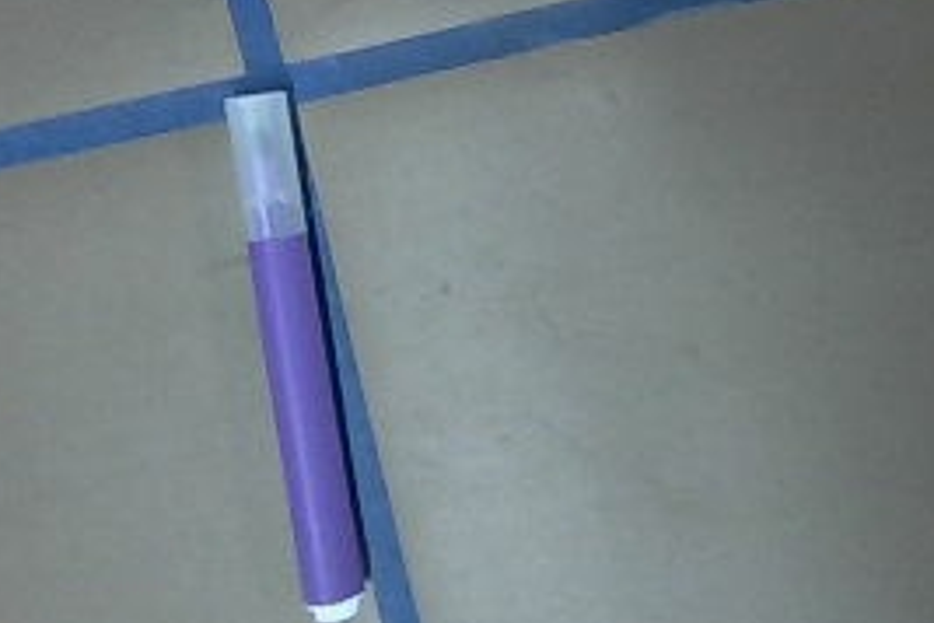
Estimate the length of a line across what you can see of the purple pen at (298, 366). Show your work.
True size ≈ 13.4 cm
Endpoints: (254, 97), (341, 622)
Size in pixels = sqrt((341 - 254)^2 + (622 - 97)^2) = 532 px
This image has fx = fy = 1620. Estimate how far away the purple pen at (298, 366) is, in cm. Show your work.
Distance from the camera = focal length * true size / size in pixels = 1620 * 13.4 / 532 = 40.8 cm
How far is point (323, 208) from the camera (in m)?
0.411
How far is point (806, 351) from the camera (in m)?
0.406
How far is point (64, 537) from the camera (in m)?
0.423
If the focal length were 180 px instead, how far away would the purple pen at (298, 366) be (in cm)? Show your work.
Distance from the camera = focal length * true size / size in pixels = 180 * 13.4 / 532 = 4.5 cm
